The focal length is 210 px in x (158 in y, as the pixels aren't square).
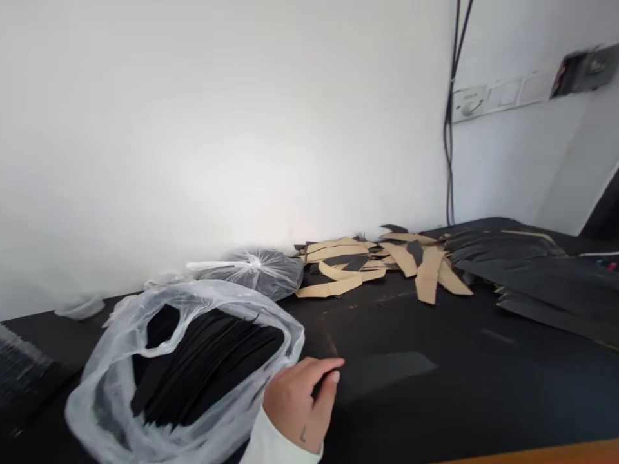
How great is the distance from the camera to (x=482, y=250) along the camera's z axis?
58.4 cm

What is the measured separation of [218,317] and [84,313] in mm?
584

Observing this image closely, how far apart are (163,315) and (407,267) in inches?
25.26

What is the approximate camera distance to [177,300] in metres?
0.477

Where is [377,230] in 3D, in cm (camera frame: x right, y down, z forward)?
(23.2, -0.5, 77.9)

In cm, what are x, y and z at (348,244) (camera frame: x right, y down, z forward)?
(12.2, 5.7, 70.4)

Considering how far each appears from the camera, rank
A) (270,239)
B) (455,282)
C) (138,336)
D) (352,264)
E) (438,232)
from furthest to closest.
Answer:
(438,232) > (270,239) > (352,264) > (455,282) > (138,336)

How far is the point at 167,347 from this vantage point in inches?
14.22

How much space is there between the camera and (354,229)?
76.5cm

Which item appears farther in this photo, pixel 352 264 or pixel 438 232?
pixel 438 232

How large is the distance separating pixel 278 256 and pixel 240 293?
0.171 meters

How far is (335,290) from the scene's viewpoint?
558mm

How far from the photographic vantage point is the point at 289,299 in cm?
56.8

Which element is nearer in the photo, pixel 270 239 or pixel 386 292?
pixel 386 292

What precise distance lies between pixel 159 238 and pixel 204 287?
0.472 meters

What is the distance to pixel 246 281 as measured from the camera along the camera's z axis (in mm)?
515

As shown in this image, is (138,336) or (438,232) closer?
(138,336)

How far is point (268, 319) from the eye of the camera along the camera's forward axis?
17.62 inches

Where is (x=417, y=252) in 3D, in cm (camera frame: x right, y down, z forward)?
(30.1, 7.9, 65.0)

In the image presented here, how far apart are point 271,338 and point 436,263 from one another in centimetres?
46.7

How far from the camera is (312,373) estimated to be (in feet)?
0.850

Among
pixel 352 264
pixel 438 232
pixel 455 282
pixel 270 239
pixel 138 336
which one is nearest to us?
pixel 138 336

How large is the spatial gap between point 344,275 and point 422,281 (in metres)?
0.178
